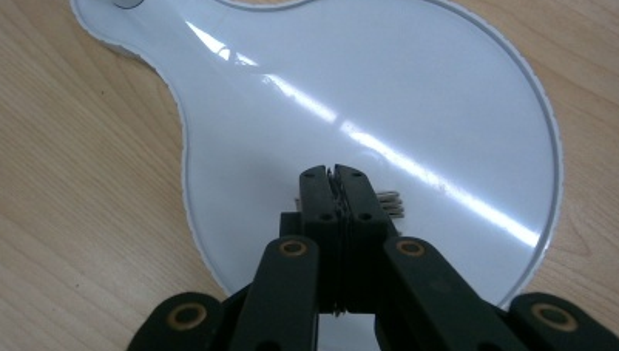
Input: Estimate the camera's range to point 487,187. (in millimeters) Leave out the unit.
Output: 150
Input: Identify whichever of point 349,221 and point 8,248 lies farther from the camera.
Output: point 8,248
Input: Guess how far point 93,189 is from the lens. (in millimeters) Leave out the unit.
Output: 172
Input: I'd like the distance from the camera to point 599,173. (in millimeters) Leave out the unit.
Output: 158
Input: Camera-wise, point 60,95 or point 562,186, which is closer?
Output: point 562,186
